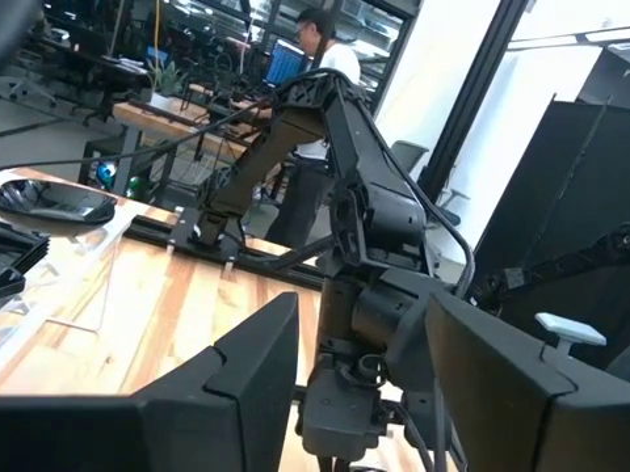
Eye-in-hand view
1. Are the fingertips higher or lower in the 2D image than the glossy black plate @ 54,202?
lower
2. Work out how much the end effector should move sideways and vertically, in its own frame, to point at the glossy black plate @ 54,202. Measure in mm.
256 mm to the left, 42 mm down
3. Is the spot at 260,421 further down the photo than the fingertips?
yes
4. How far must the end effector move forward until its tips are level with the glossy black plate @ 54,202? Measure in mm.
271 mm
